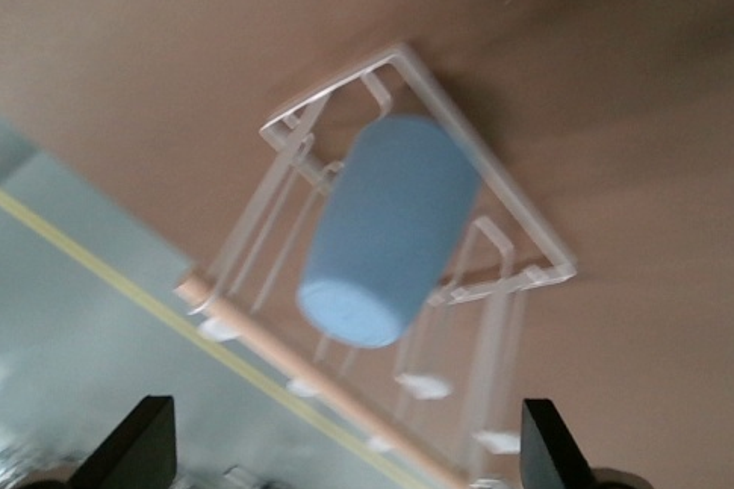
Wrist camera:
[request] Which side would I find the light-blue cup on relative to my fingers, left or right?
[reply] Right
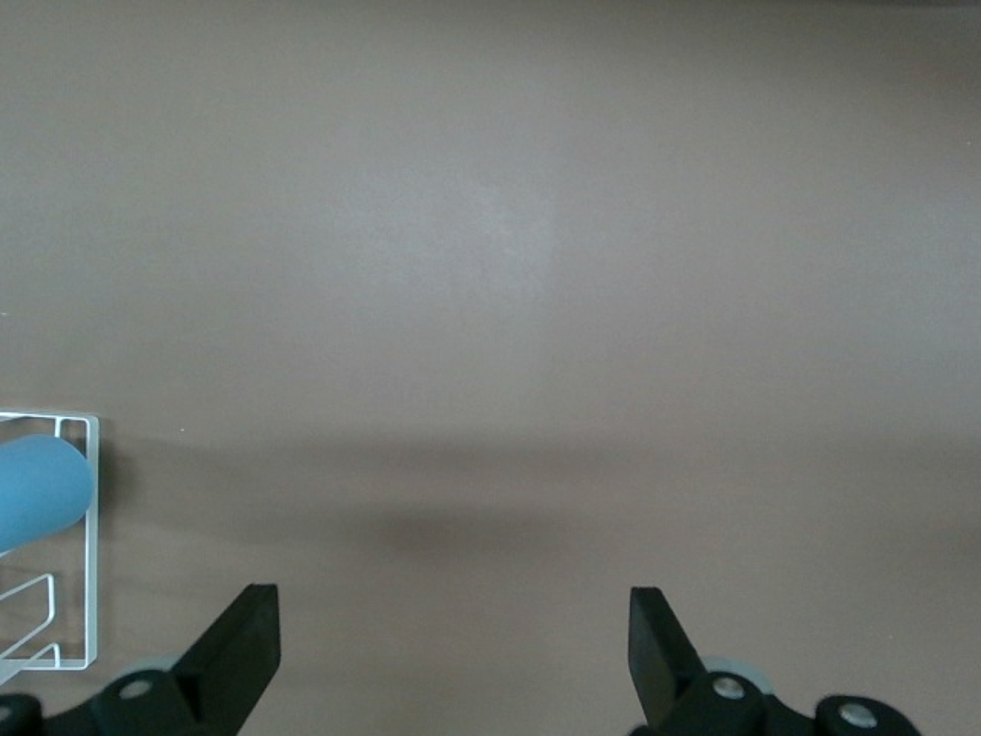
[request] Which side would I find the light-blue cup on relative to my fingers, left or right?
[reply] Left
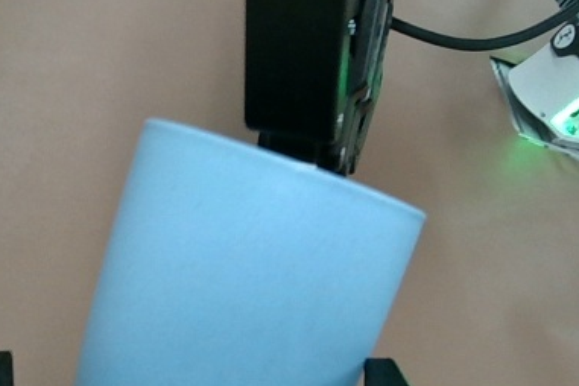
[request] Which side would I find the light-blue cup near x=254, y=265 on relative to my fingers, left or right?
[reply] Right
